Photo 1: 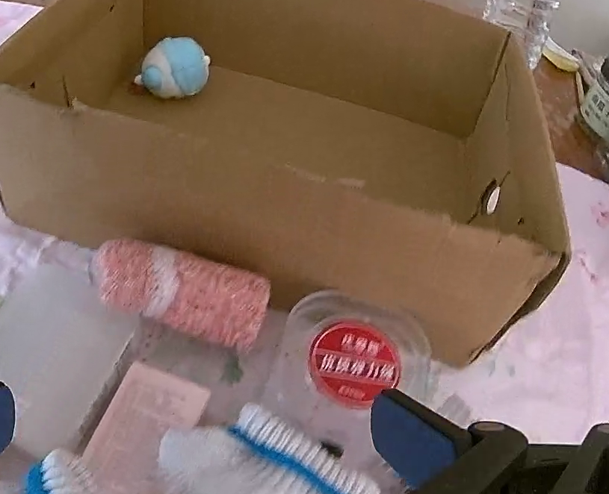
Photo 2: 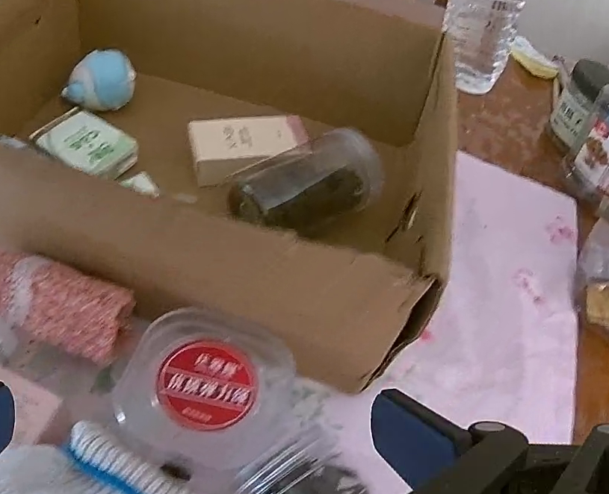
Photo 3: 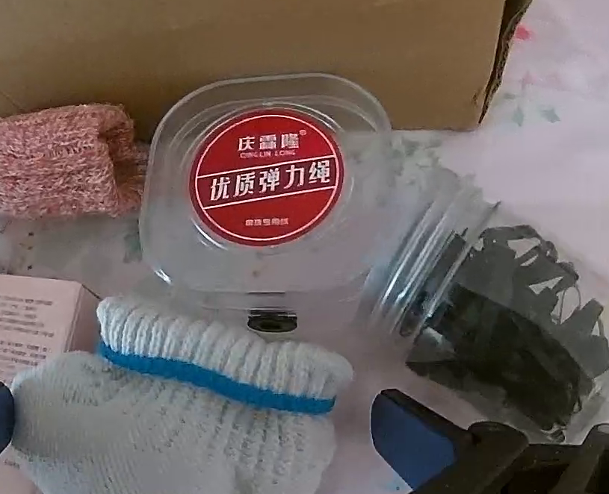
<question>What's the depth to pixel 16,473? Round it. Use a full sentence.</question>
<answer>In camera coordinates, pixel 16,473 has a depth of 14 cm.</answer>
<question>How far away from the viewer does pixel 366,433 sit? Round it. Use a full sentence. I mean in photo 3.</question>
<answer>The distance from the camera to pixel 366,433 comes out to 16 cm.</answer>
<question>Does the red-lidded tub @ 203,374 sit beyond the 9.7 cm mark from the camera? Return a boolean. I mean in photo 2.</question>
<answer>True</answer>
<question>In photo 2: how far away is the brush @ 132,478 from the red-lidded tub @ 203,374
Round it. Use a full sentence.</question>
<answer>The direct distance between the red-lidded tub @ 203,374 and the brush @ 132,478 works out to 6 cm.</answer>
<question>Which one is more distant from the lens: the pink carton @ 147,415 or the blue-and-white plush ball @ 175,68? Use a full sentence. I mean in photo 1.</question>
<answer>Checking the pink carton @ 147,415 against the blue-and-white plush ball @ 175,68, the farther from the camera turns out to be the blue-and-white plush ball.</answer>
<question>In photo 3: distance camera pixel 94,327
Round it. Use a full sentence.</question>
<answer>Pixel 94,327 is at a depth of 17 cm.</answer>
